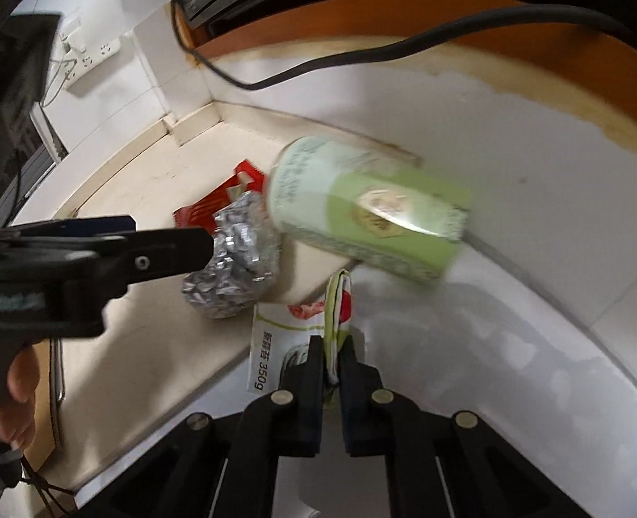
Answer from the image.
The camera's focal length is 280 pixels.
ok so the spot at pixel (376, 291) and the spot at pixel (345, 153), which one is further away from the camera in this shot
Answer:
the spot at pixel (376, 291)
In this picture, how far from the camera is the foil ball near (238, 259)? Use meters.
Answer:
0.149 m
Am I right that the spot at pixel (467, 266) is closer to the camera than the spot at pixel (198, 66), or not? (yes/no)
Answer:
yes
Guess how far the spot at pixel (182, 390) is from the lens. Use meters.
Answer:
0.140 m
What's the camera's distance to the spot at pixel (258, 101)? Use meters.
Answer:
0.275 m
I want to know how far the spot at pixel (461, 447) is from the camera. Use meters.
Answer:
0.048 m
